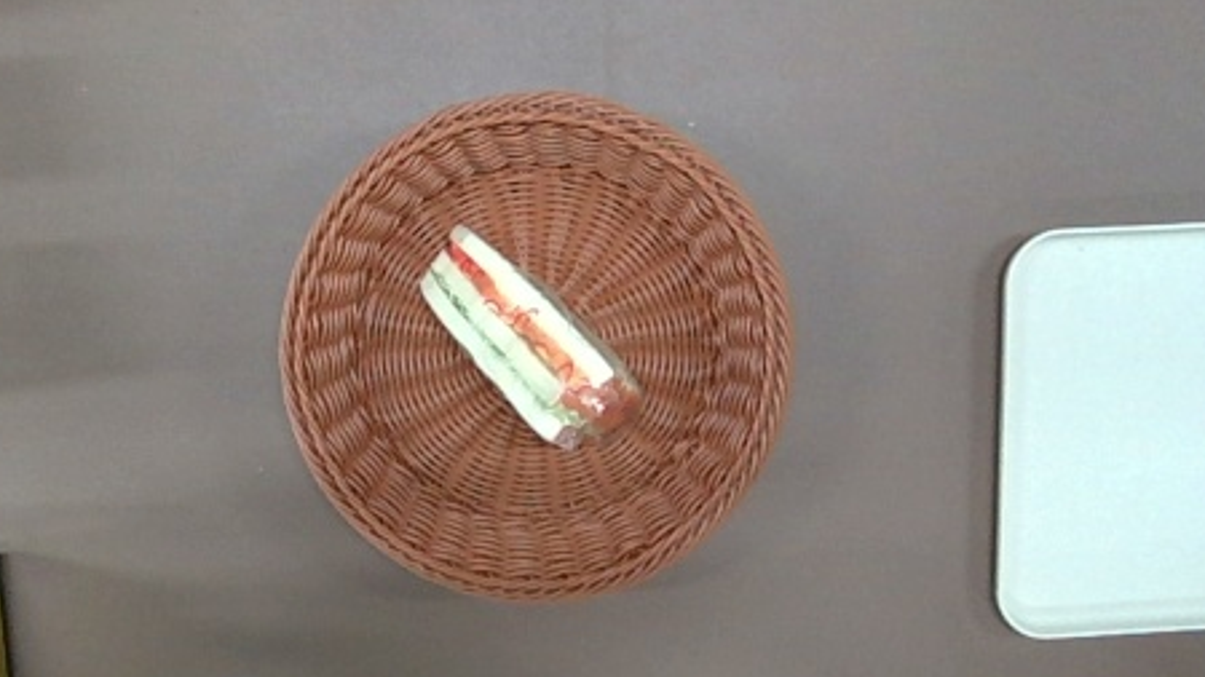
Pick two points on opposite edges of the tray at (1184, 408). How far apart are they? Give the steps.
True span ≈ 25.7 cm
Edges: (1184, 226), (1184, 627)
Span in pixels = 627 - 226 = 401 px
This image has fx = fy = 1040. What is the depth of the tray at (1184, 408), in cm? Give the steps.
Depth = focal length * true span / span in pixels = 1040 * 25.7 / 401 = 66.7 cm
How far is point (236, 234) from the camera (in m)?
0.620
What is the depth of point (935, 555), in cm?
66.1
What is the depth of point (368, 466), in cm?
60.2
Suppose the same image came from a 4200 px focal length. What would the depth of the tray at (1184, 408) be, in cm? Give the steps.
Depth = focal length * true span / span in pixels = 4200 * 25.7 / 401 = 269.2 cm
